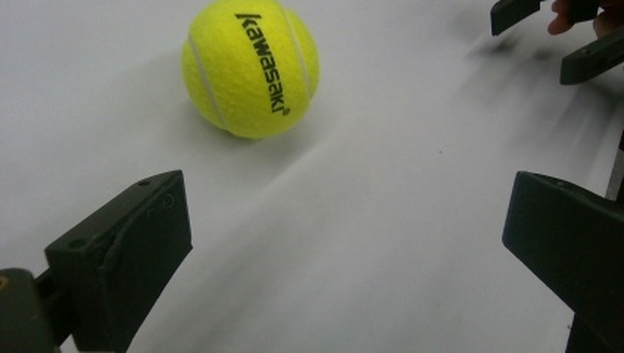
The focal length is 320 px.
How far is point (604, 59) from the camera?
0.191m

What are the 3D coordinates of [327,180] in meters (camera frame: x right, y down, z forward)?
(0.009, 0.002, 0.178)

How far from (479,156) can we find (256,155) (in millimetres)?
150

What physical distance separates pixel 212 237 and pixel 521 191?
12.3 centimetres

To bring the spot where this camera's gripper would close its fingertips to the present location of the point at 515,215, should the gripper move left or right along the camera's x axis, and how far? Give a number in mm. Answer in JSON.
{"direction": "right", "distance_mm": 46}

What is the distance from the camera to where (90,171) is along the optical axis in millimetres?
148

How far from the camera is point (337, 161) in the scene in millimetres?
186

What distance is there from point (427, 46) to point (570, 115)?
0.133m

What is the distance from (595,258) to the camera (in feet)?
0.221

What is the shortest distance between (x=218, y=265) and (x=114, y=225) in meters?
0.087

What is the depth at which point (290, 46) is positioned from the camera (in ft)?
0.436

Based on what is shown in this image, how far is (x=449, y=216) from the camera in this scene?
187 millimetres

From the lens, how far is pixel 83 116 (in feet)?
0.522

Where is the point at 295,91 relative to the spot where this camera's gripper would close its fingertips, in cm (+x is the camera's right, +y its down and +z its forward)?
(-1.7, -4.4, 2.7)

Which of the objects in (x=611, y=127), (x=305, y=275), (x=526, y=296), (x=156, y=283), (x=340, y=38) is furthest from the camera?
(x=611, y=127)

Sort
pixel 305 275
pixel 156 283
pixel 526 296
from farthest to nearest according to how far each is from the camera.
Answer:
pixel 526 296, pixel 305 275, pixel 156 283

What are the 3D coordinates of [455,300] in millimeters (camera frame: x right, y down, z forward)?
(75, 65, 164)

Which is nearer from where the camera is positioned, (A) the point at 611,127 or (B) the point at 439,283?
(B) the point at 439,283

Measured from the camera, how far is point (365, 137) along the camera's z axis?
19.9cm

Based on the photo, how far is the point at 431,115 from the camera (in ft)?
0.732

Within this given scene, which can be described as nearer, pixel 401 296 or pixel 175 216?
pixel 175 216

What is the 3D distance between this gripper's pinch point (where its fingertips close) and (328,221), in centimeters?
5.7

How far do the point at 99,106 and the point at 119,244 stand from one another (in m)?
0.134

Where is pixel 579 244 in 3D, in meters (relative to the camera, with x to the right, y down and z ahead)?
(0.060, 0.015, 0.071)

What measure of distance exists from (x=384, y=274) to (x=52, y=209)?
156 mm

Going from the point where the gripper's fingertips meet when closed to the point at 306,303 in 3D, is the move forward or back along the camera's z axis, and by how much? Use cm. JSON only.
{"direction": "forward", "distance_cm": 3.3}
